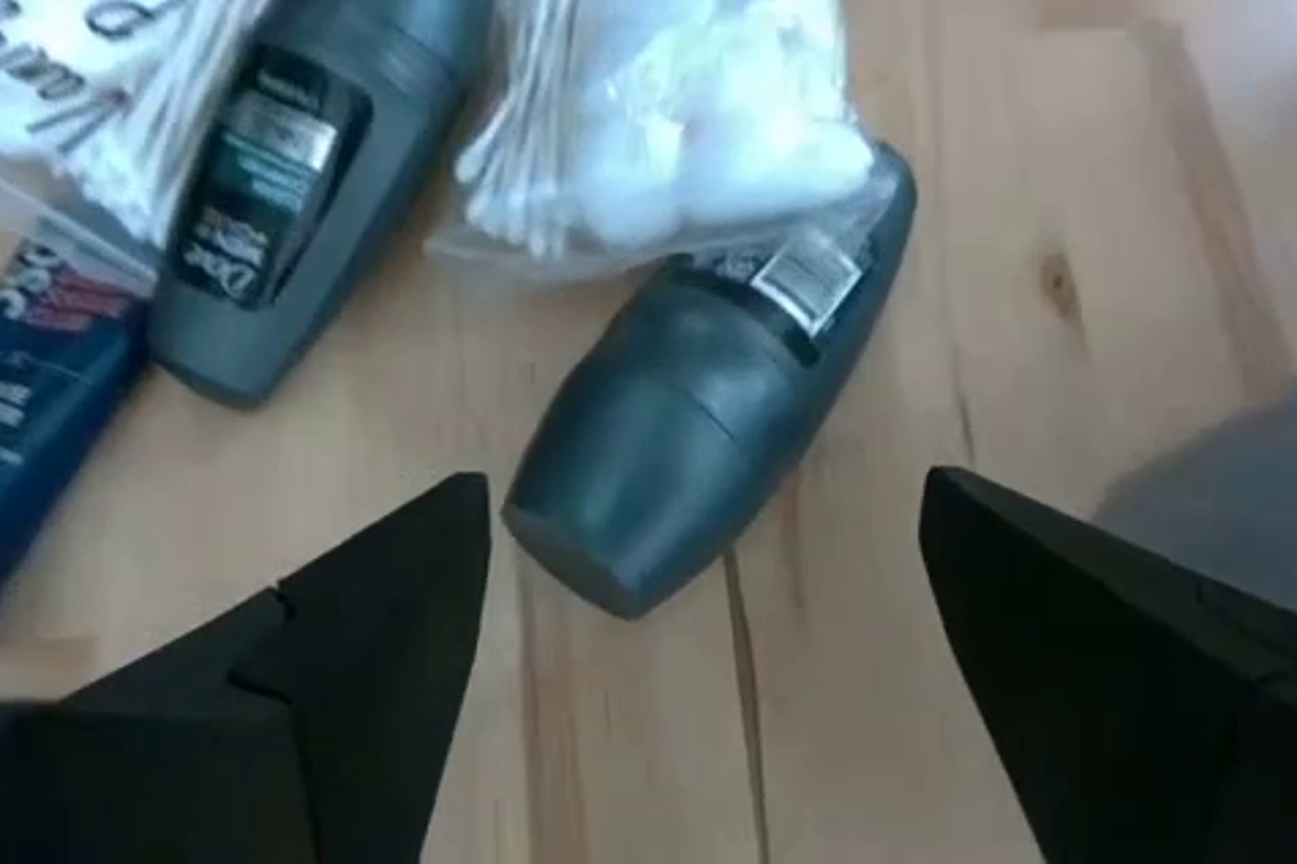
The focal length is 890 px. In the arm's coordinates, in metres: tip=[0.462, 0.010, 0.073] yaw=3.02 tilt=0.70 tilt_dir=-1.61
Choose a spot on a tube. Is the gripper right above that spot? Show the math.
Tube: pixel (36, 382)
Where the gripper would land: (718, 572)
Error right in the image ~ -0.139 m
Error up in the image ~ 0.037 m
Image right, in the arm's axes = (cos(yaw), sin(yaw)) = (cos(3.02), sin(3.02)) = (-0.993, 0.121)
Image up, in the arm's axes = (-sin(yaw), cos(yaw)) = (-0.121, -0.993)
Move = error right * image right + error up * image up = -0.139 * (-0.993, 0.121) + 0.037 * (-0.121, -0.993) = (0.134, -0.054) m
New position = tip + move = (0.462, 0.010) + (0.134, -0.054) = (0.596, -0.044) m
Length of the move = sqrt(0.134**2 + (-0.054)**2) = 0.144 m
Lined up (within 0.02 m)? 0.144 >= 0.02, so no
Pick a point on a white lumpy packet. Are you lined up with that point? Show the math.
White lumpy packet: pixel (25, 74)
Where the gripper would land: (718, 572)
Error right in the image ~ -0.145 m
Error up in the image ~ 0.102 m
Image right, in the arm's axes = (cos(yaw), sin(yaw)) = (cos(3.02), sin(3.02)) = (-0.993, 0.121)
Image up, in the arm's axes = (-sin(yaw), cos(yaw)) = (-0.121, -0.993)
Move = error right * image right + error up * image up = -0.145 * (-0.993, 0.121) + 0.102 * (-0.121, -0.993) = (0.132, -0.119) m
New position = tip + move = (0.462, 0.010) + (0.132, -0.119) = (0.594, -0.109) m
Length of the move = sqrt(0.132**2 + (-0.119)**2) = 0.178 m
Lined up (within 0.02 m)? 0.178 >= 0.02, so no
